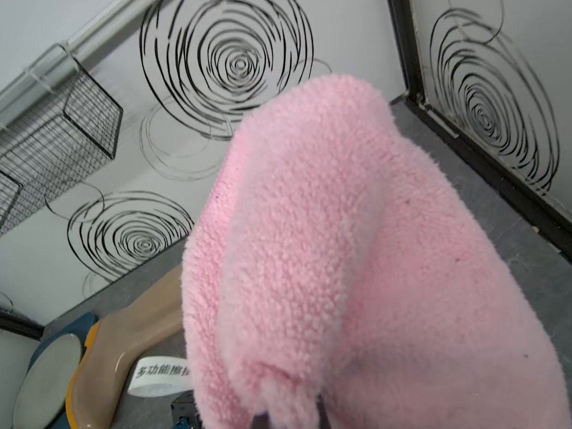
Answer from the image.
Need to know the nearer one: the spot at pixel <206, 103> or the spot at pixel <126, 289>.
The spot at pixel <206, 103>.
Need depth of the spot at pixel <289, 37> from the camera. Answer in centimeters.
61.4 cm.
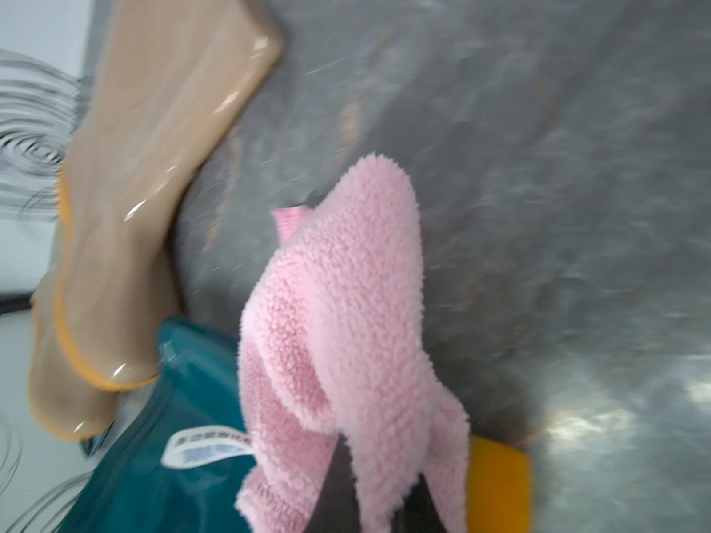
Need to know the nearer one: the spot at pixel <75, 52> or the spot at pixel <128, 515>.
The spot at pixel <128, 515>.
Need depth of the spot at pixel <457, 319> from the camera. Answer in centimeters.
14.5 cm.
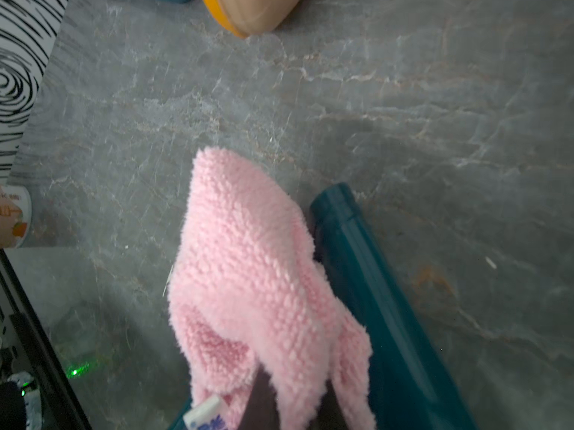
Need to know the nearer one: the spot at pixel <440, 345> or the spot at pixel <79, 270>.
The spot at pixel <440, 345>.
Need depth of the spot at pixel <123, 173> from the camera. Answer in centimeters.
24.0 cm.
